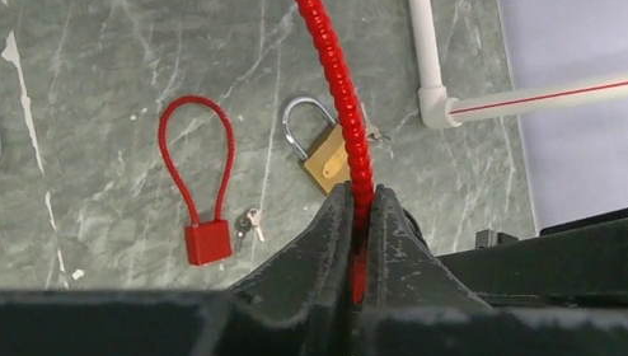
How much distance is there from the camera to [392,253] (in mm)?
96

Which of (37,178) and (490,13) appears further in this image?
(490,13)

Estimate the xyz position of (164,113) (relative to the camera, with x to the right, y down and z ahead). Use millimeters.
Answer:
(-119, -53, 463)

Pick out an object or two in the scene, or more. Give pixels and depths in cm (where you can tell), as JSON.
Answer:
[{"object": "brass padlock", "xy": [323, 155], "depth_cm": 53.8}, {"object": "small red cable lock", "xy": [196, 178]}]

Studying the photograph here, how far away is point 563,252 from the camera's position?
154mm

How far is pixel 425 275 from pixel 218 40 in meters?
0.442

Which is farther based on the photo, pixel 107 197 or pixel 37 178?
pixel 107 197

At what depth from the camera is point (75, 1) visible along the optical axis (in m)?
0.428

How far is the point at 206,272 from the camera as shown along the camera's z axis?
1.587 feet

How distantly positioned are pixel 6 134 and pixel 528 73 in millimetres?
671

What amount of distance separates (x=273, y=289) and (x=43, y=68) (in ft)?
1.292

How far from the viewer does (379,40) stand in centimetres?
60.8

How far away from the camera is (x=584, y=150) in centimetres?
74.9

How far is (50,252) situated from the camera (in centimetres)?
41.8

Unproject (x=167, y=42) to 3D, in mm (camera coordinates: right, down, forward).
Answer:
(-120, -113, 468)

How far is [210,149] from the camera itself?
1.604 ft

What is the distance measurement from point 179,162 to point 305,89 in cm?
14.7

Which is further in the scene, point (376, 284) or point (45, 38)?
point (45, 38)
